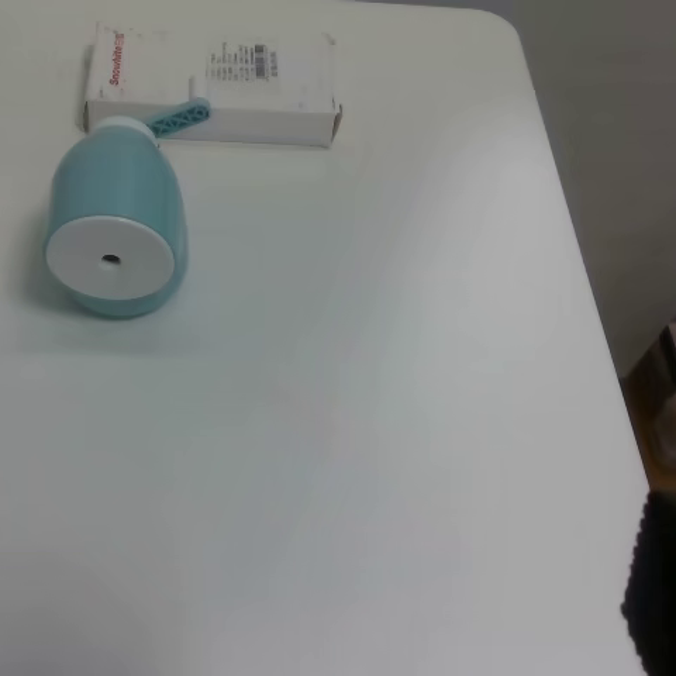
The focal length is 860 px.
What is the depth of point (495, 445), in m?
0.432
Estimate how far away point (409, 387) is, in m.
0.448
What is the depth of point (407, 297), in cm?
48.3
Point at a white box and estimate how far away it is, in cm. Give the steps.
Location: (266, 88)
Opposite edges: (88, 80), (332, 90)
Apparent span = √((332 − 88)² + (90 − 80)²) = 244 px
Actual span ≈ 14.8 cm
Depth = focal length × actual span ÷ apparent span = 860 × 14.8 ÷ 244 = 52.2 cm
